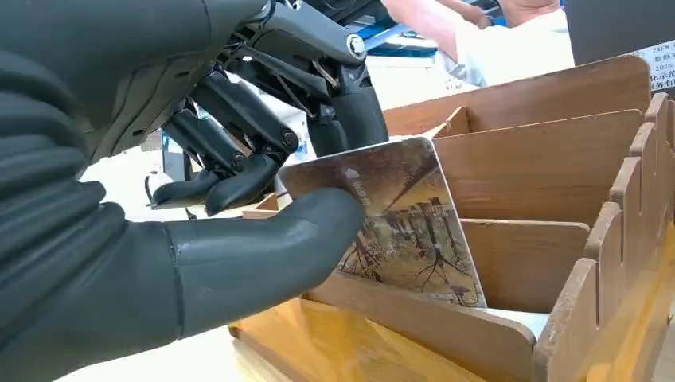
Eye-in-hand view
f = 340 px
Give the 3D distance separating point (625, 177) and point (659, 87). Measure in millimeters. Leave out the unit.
161
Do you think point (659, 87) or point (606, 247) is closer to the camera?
point (606, 247)
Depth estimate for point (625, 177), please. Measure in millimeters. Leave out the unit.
101
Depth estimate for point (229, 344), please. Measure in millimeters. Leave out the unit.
226
